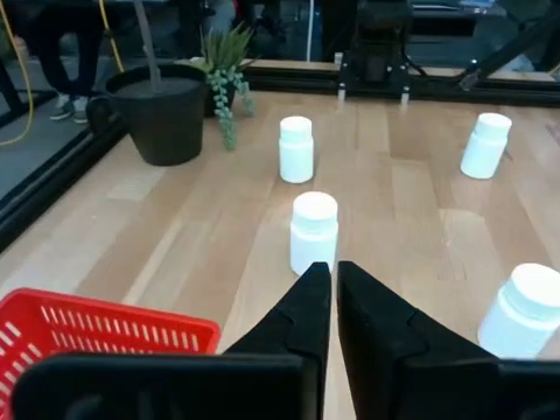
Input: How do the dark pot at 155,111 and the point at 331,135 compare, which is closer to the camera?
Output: the dark pot at 155,111
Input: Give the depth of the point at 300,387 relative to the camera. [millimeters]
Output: roughly 36 mm
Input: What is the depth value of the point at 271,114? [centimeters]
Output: roughly 59.6 cm
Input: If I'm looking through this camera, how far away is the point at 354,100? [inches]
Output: roughly 24.9 in
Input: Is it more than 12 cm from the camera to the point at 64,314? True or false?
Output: true
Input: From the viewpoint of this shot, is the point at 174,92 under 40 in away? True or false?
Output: true
